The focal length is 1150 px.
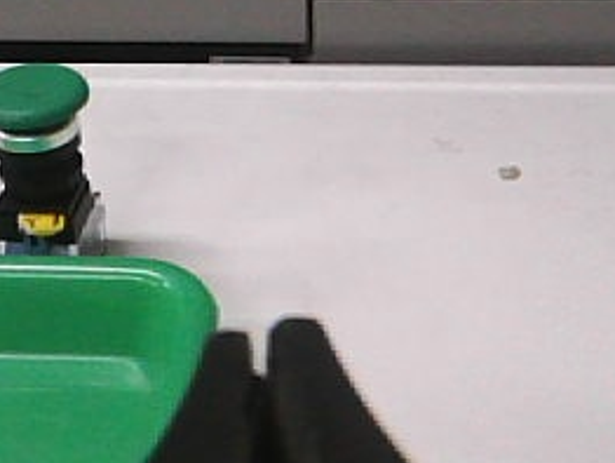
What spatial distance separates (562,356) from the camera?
1.262 ft

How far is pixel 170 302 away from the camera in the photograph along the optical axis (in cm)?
37.3

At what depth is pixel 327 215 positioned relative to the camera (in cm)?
44.9

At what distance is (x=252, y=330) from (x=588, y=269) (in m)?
0.122

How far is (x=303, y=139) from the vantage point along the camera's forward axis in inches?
19.44

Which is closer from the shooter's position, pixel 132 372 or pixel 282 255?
pixel 132 372

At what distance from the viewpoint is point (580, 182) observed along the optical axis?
18.29 inches

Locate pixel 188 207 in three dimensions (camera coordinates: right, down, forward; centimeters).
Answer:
(-4.7, -0.9, 45.3)

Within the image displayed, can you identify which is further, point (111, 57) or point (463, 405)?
point (111, 57)

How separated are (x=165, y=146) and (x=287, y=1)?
10.3 cm

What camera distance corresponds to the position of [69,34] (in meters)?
0.555

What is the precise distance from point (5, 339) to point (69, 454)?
5.3 centimetres

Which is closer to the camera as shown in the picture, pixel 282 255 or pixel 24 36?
pixel 282 255

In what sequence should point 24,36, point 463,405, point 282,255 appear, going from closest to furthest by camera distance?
point 463,405, point 282,255, point 24,36

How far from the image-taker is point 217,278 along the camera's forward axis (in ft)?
1.370

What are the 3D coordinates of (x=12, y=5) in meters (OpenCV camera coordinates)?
(-0.142, -0.108, 0.545)

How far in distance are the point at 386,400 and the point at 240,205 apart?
0.117 metres

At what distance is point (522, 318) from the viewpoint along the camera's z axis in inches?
15.69

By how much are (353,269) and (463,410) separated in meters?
0.076

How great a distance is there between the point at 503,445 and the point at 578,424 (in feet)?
0.082

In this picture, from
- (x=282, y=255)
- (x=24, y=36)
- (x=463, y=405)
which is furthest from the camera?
(x=24, y=36)

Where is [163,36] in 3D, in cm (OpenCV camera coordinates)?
(-7.0, -9.5, 55.5)

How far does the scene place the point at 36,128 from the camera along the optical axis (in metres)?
0.366
